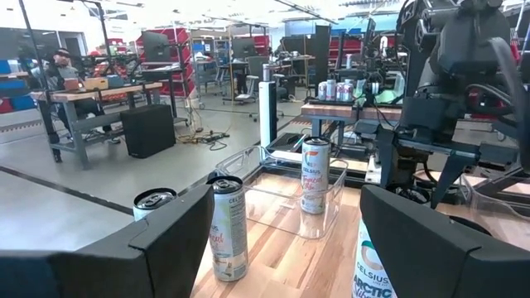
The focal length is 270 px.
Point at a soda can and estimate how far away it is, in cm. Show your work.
Location: (315, 146)
Edges: (302, 175), (328, 176)
Apparent size = √((328 - 302)² + (176 - 175)²) = 26 px
Real size ≈ 4.9 cm
Distance = focal length × real size / apparent size = 270 × 4.9 / 26 = 50.9 cm
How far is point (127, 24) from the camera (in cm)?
430.5
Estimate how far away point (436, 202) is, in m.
0.325
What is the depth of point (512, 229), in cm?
49.9
